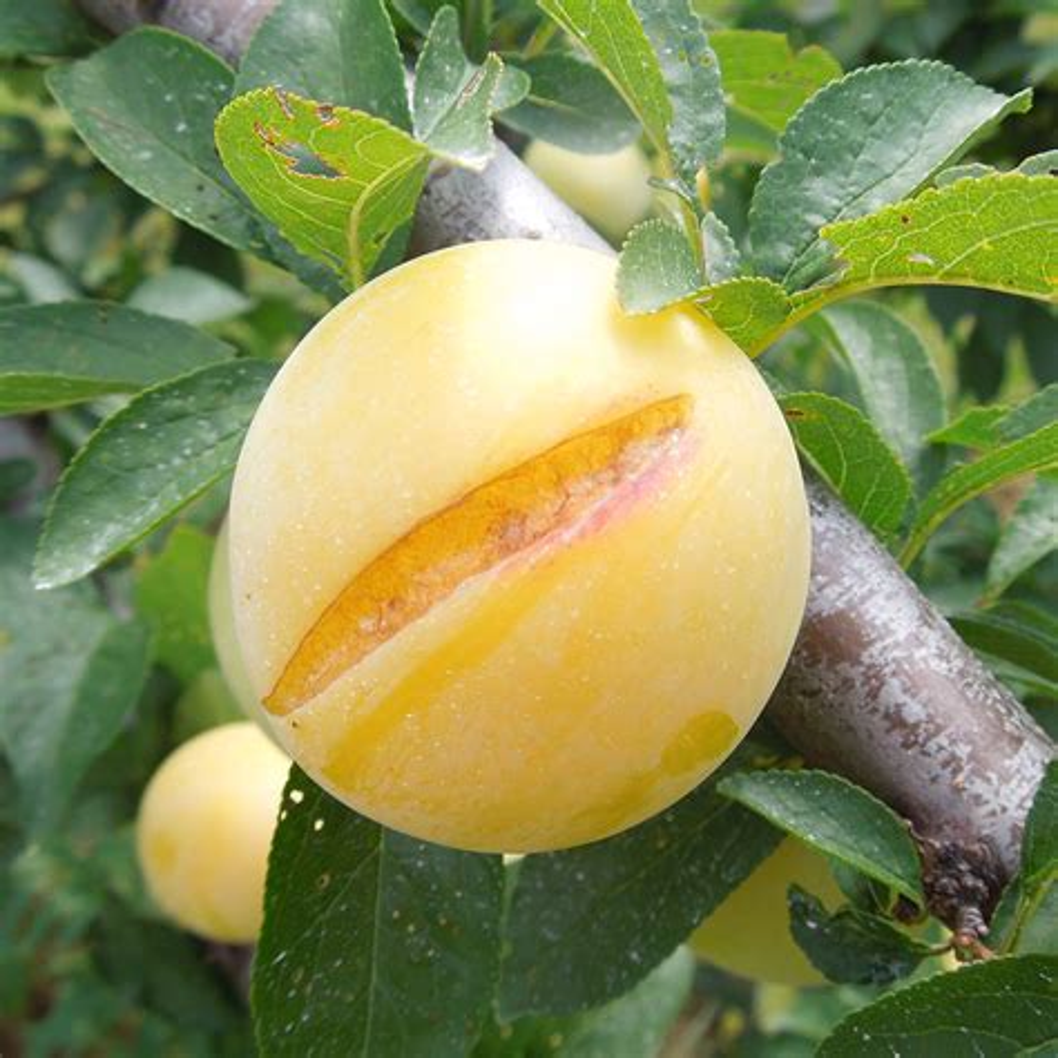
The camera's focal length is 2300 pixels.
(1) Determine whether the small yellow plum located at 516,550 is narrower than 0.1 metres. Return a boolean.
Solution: True
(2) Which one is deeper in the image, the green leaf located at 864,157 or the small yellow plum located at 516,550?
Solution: The green leaf
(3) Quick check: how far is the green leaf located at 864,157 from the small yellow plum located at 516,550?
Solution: 5.3 centimetres
